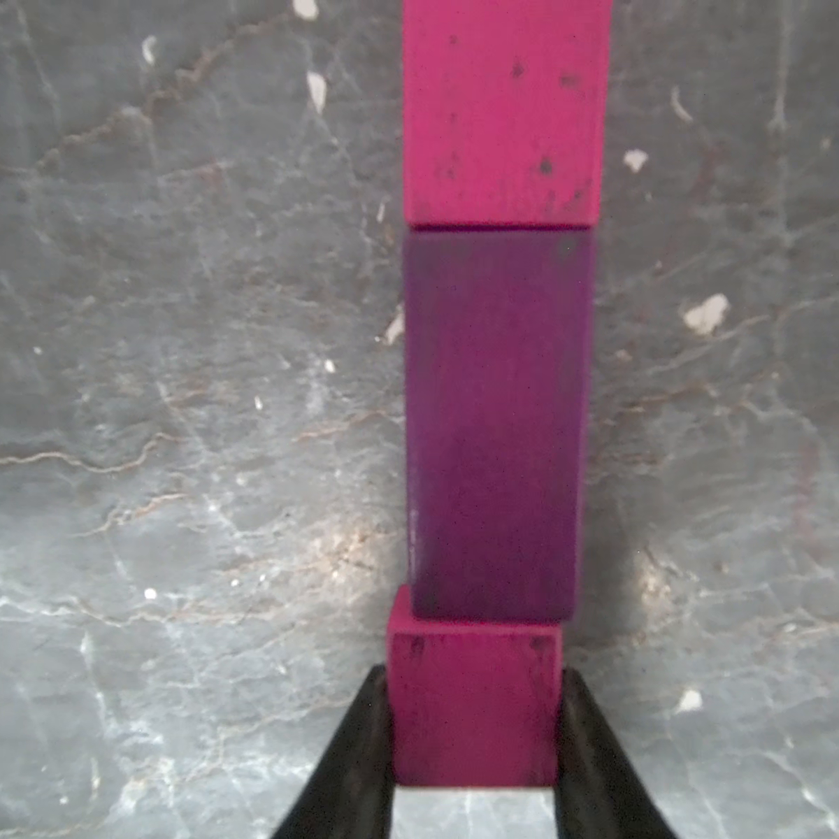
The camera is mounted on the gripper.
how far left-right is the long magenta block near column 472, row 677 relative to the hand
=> left: 0.2cm
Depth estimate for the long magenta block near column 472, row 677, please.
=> 8.0cm
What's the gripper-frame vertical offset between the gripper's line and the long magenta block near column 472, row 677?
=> up: 1.5cm
